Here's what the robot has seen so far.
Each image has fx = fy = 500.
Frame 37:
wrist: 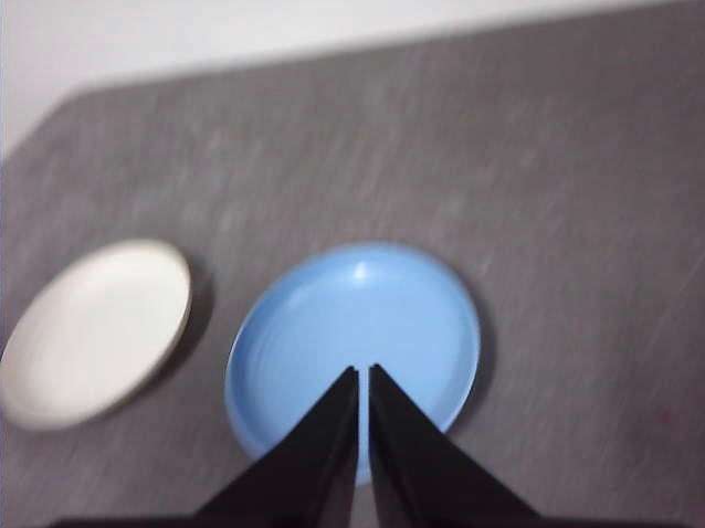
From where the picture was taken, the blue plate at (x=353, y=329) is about 41 cm away.
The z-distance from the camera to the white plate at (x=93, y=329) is 51 cm.
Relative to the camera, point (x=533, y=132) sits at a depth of 50 cm.
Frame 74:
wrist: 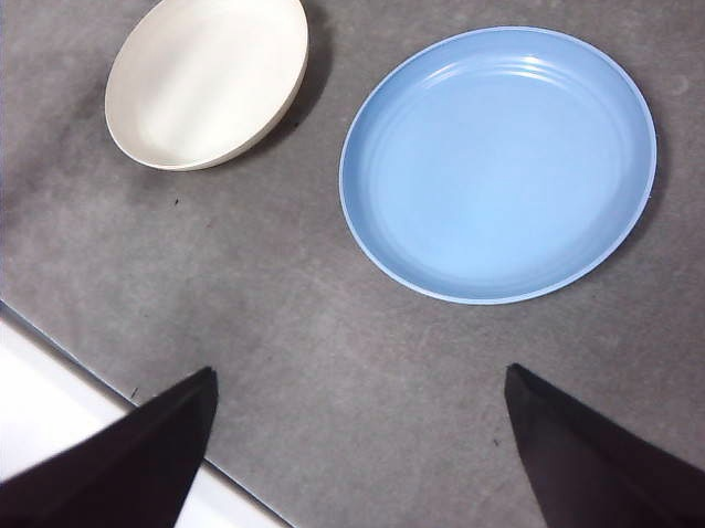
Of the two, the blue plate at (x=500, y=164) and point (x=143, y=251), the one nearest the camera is the blue plate at (x=500, y=164).
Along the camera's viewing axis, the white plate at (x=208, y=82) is 45 cm out.
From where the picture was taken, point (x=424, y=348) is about 33 cm away.
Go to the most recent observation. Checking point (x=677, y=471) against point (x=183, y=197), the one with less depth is point (x=677, y=471).
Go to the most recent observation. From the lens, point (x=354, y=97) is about 40 cm away.
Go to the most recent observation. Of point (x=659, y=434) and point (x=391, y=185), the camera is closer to point (x=659, y=434).
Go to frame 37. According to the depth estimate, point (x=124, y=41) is 82 cm from the camera.
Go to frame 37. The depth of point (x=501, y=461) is 32 cm.
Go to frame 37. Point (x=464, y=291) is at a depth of 41 cm.
